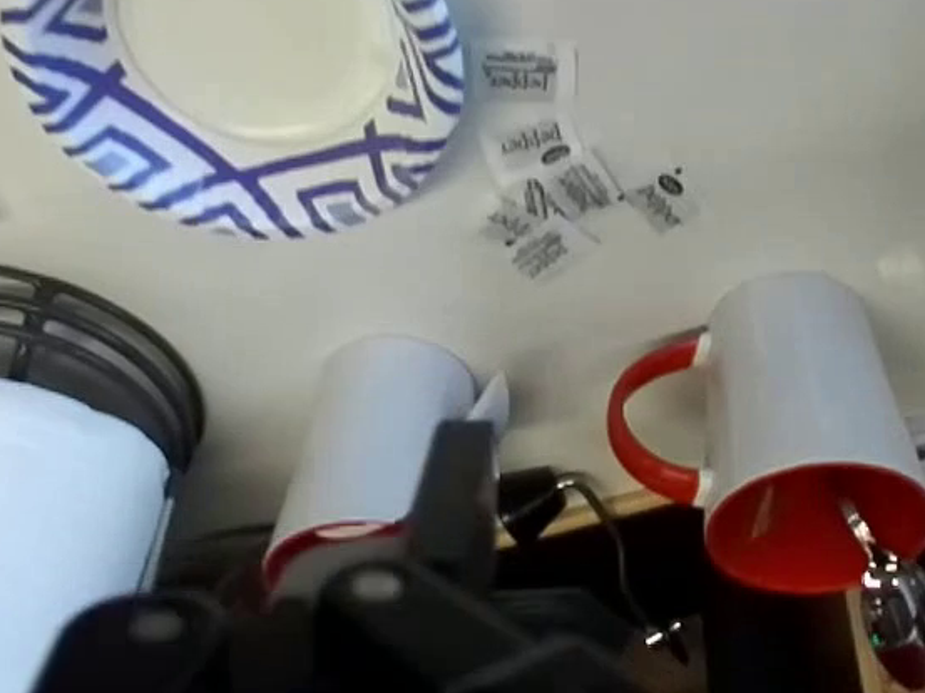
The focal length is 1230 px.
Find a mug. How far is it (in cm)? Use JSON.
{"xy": [807, 431], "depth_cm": 46.0}
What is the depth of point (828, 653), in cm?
59.0
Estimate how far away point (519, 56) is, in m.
0.45
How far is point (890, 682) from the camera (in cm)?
51.9
